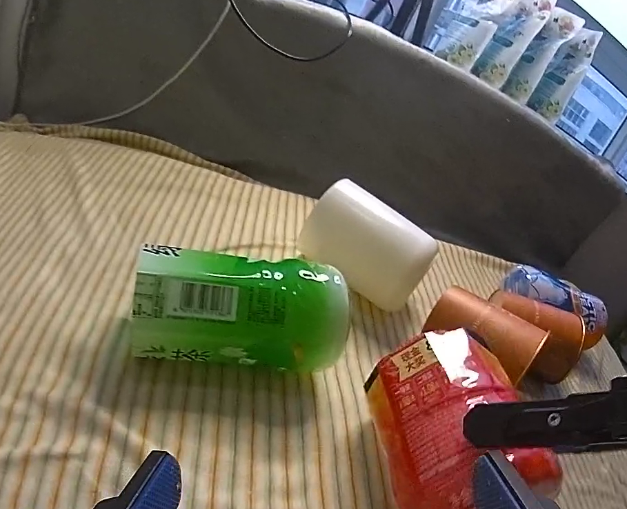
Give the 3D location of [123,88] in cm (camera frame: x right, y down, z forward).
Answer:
(-20.8, -19.3, 41.5)

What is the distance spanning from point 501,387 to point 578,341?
0.19 m

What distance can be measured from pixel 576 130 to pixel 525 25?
0.95 m

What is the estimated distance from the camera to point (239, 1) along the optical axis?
0.38 m

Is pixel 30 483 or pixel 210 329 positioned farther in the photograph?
pixel 210 329

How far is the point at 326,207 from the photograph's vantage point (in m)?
0.32

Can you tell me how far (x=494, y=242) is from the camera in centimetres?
57.2

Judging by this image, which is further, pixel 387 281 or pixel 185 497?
pixel 387 281

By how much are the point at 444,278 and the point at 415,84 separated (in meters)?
0.22

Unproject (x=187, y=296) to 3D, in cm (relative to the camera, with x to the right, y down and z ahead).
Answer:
(-6.0, 1.9, 19.8)

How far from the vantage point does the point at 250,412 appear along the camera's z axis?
21.2 centimetres

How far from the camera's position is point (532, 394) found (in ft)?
1.03

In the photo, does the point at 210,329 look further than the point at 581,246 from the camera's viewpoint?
No

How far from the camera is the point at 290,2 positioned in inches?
15.75

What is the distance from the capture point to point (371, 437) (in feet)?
0.74

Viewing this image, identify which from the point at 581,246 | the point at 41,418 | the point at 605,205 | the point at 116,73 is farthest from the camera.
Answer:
the point at 581,246

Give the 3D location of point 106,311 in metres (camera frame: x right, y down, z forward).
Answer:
(-0.124, 0.029, 0.233)

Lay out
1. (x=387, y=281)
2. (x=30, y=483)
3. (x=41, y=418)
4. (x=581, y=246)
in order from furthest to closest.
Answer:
(x=581, y=246) → (x=387, y=281) → (x=41, y=418) → (x=30, y=483)

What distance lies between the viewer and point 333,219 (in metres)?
0.31

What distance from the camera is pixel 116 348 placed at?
0.699ft

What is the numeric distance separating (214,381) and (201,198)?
0.20m

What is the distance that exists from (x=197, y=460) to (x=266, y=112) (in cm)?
37.0

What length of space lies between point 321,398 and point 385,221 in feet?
0.46
